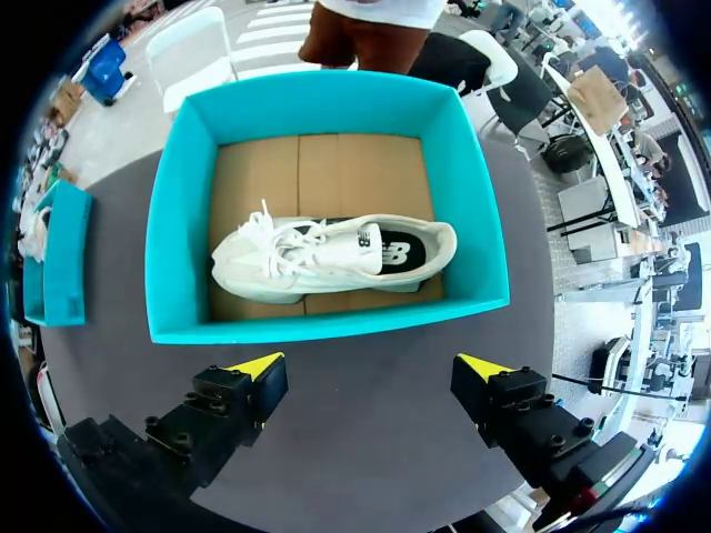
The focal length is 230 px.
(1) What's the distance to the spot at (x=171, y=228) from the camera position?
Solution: The camera is 7.3 inches from the spot at (x=171, y=228).
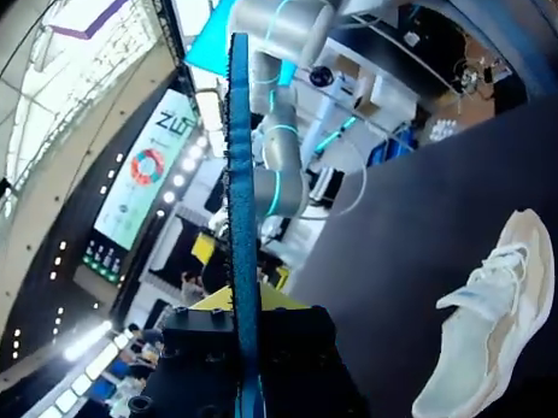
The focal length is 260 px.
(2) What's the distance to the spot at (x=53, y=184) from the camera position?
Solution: The camera is 157.9 inches from the spot at (x=53, y=184).
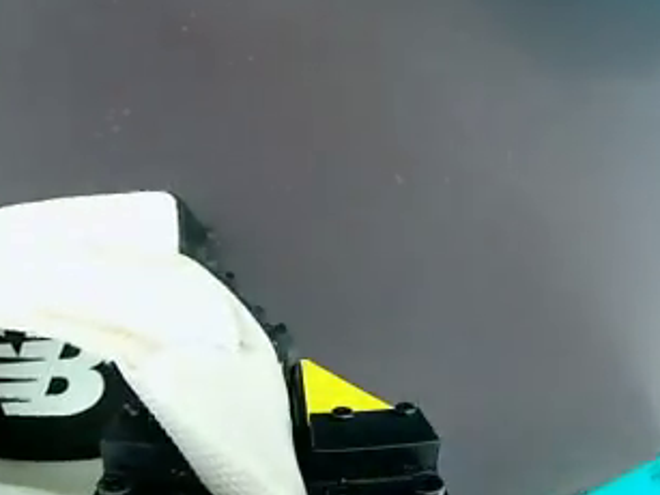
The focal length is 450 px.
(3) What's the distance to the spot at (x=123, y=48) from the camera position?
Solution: The camera is 6.7 inches from the spot at (x=123, y=48).
